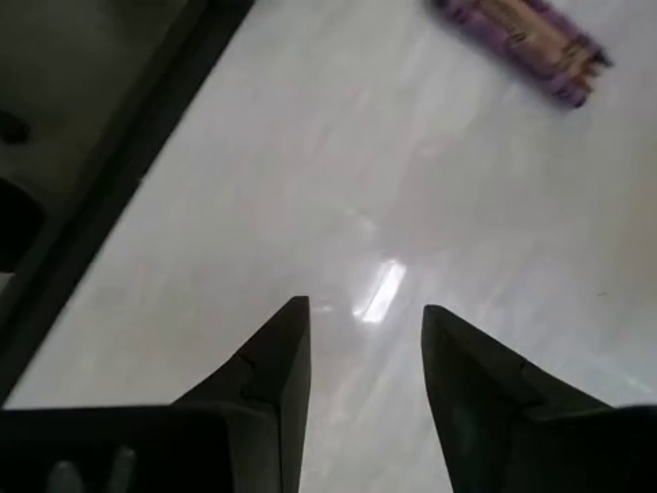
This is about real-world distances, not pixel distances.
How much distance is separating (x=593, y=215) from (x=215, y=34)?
186mm

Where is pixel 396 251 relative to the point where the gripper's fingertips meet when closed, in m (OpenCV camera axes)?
(0.017, -0.017, 0.075)

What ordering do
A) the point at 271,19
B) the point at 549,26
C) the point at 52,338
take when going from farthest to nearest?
the point at 549,26, the point at 271,19, the point at 52,338

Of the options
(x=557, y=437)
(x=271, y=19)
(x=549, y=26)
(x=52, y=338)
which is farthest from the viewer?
(x=549, y=26)

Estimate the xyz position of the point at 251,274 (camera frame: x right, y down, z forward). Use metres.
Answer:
(-0.029, 0.011, 0.169)

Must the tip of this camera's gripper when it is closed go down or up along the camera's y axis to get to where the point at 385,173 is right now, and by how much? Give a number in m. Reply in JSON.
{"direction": "up", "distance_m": 0.050}

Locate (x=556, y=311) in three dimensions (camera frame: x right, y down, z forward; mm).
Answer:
(104, 30, 202)

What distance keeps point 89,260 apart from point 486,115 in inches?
6.79

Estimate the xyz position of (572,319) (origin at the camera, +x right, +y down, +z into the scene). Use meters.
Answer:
(0.113, 0.034, 0.204)

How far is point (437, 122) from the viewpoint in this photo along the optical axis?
0.630 feet

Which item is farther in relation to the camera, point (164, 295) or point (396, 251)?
point (396, 251)

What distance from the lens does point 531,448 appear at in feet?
0.207

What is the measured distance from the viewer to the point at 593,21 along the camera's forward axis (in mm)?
216

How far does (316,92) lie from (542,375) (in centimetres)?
14.1

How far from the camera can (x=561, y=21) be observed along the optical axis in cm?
20.1

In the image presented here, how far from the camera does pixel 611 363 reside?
0.208 m

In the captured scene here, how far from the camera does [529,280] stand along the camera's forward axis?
0.199 m

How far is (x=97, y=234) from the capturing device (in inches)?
6.18

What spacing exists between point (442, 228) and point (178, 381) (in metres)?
0.122

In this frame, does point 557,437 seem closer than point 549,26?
Yes

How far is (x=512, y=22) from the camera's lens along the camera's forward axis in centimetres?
19.4

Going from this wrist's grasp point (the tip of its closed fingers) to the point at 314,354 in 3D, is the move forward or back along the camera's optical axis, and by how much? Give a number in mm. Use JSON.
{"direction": "forward", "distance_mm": 65}

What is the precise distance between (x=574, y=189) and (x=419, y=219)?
0.081 m

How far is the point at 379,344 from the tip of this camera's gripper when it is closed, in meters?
0.075

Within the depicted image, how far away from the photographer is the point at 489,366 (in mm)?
76

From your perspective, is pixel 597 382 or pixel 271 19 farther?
pixel 597 382

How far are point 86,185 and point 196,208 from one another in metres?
0.038
